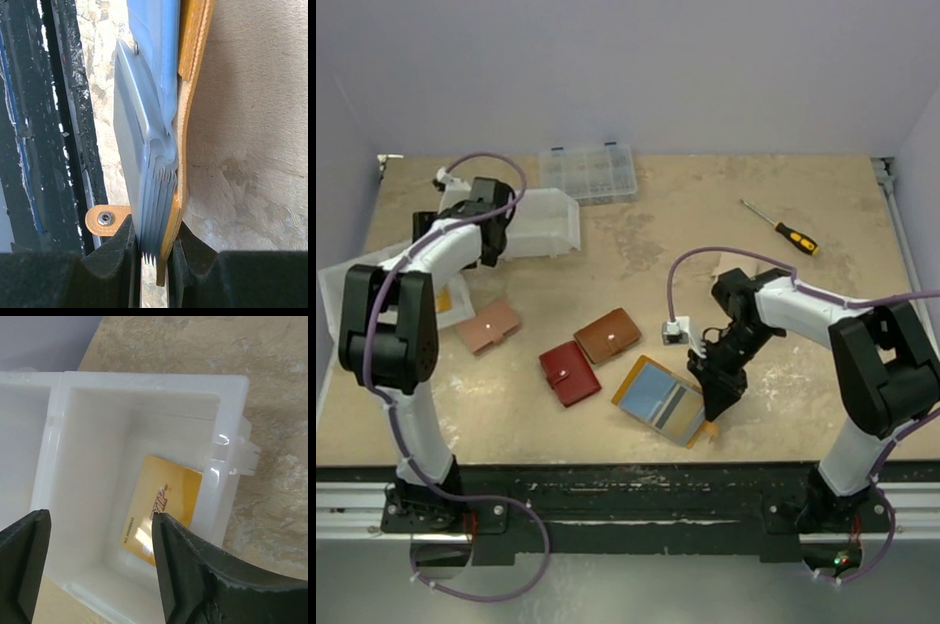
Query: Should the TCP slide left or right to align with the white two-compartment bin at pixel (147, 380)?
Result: right
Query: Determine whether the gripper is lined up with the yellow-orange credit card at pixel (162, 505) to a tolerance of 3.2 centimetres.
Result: no
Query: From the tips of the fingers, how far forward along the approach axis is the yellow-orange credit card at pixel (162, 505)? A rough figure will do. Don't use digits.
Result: five centimetres
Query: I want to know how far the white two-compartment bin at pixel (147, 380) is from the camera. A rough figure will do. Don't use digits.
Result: fifteen centimetres
